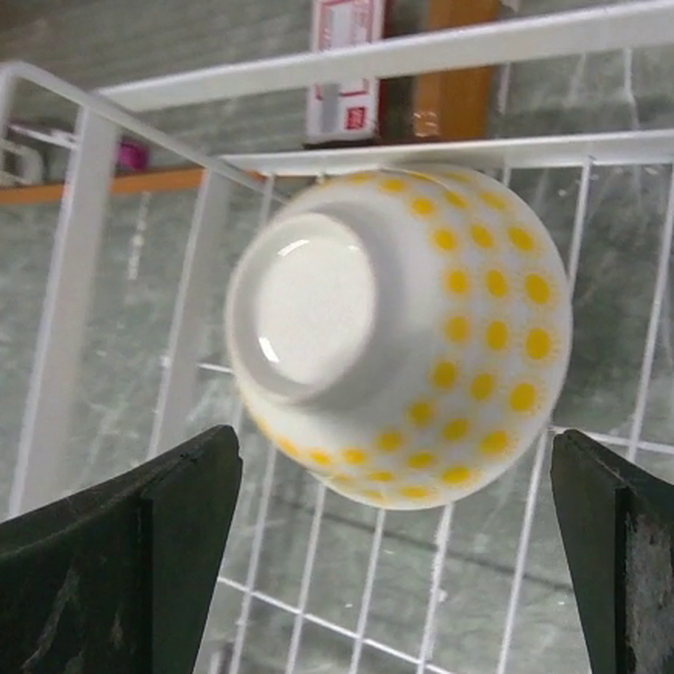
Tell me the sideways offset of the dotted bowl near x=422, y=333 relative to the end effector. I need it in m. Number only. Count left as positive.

-0.004

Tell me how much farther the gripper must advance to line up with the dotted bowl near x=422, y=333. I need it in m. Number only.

0.026

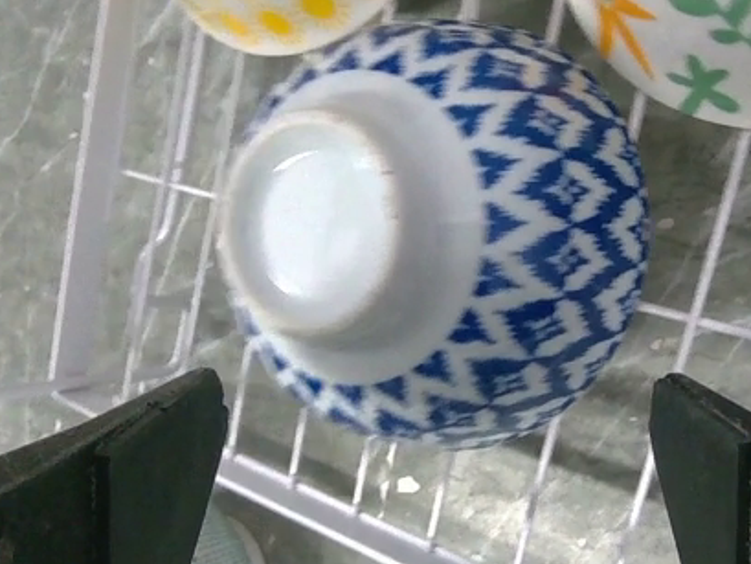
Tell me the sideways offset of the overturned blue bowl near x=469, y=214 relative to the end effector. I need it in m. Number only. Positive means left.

-0.004

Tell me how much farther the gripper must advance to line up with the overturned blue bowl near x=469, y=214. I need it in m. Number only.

0.024

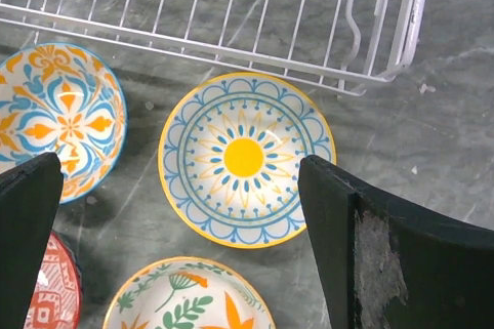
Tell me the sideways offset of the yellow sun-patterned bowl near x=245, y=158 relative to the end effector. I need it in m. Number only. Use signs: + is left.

-0.044

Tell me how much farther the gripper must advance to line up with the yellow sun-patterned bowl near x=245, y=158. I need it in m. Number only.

0.096

